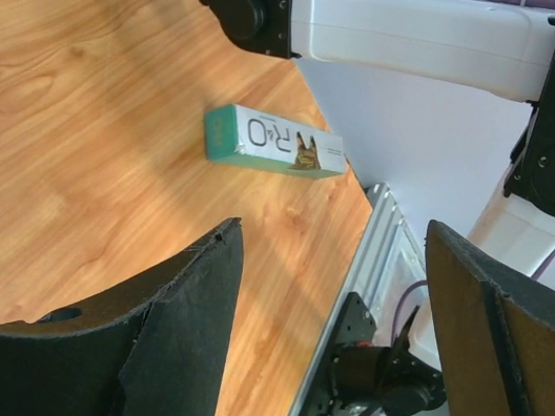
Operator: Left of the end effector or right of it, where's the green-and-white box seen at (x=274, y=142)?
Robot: left
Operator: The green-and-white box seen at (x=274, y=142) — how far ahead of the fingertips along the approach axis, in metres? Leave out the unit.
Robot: 0.224
